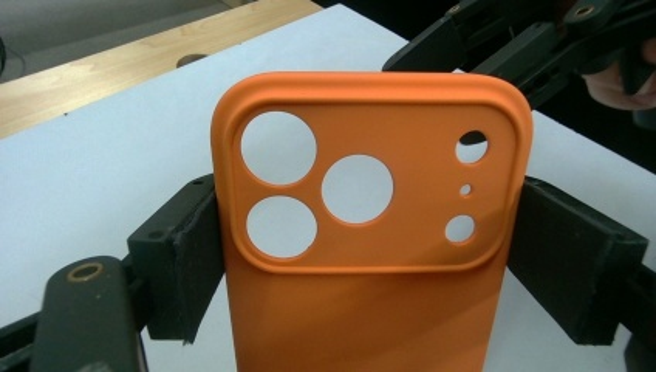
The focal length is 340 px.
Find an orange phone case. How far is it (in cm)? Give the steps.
Position in the image: (376, 303)
Endpoints: (222, 222), (512, 222)
Span in the image = 512 - 222 = 290 px
Real span ≈ 6.7 cm
Depth = focal length · real span / span in the image = 340 · 6.7 / 290 = 7.9 cm
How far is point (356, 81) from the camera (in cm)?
6.8
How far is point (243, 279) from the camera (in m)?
0.08
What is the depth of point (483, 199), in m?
0.08
